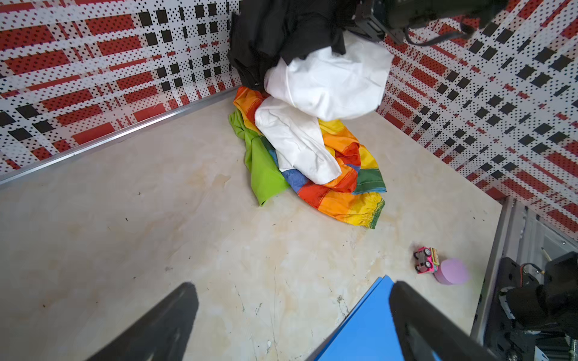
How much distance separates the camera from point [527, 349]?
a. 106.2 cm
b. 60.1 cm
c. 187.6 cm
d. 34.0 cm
d.
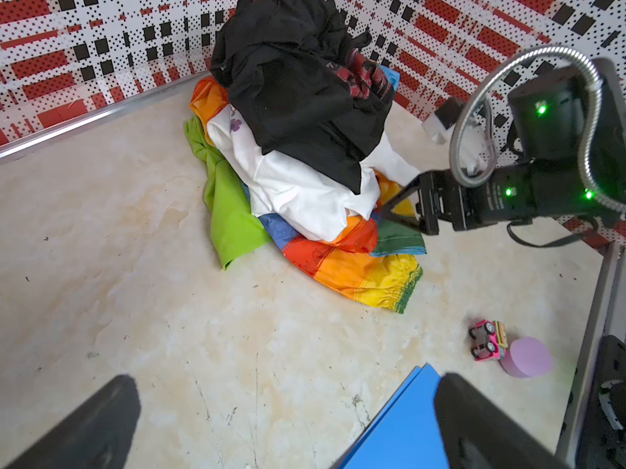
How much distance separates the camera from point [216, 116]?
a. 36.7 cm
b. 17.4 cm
a.
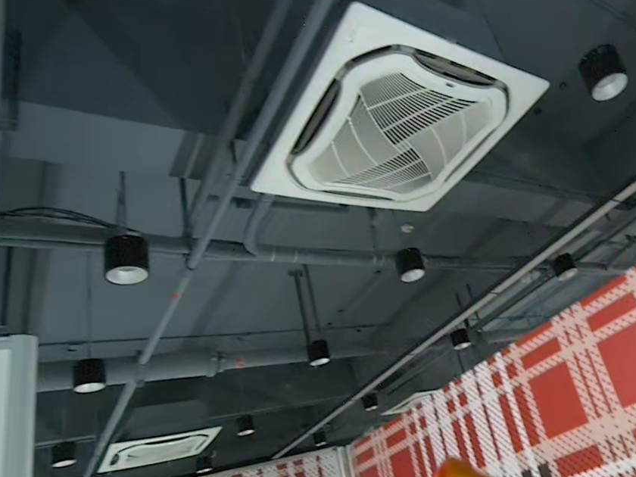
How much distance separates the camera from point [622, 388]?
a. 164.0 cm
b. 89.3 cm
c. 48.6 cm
c.
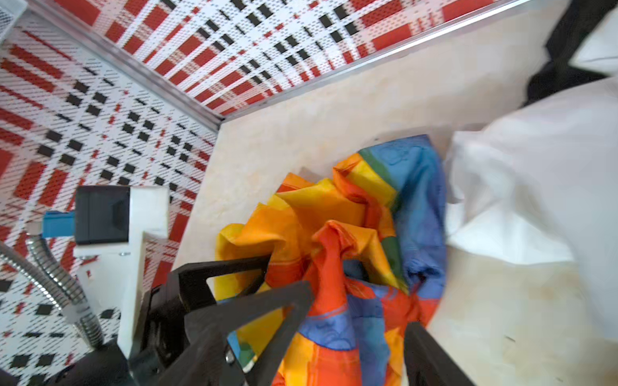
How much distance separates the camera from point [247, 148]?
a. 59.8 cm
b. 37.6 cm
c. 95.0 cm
a.
